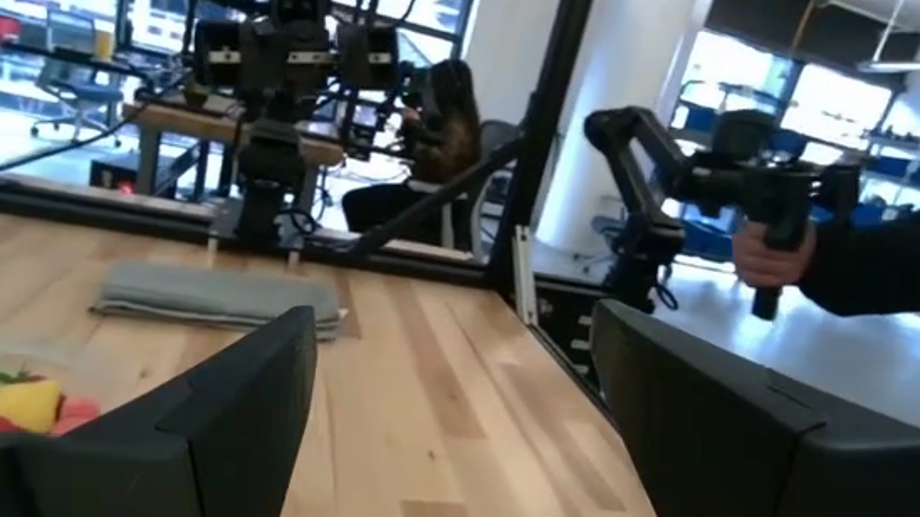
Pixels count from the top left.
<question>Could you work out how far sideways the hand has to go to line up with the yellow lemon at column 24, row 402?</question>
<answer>It's 22.0 centimetres to the left.</answer>
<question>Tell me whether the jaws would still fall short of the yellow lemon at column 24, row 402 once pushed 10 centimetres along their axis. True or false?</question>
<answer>True.</answer>
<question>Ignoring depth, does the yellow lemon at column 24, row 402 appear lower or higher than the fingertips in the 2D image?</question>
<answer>The yellow lemon at column 24, row 402 is lower in the 2D image.</answer>
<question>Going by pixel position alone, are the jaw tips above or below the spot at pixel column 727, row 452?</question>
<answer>In the shot, the jaw tips are above the spot at pixel column 727, row 452.</answer>
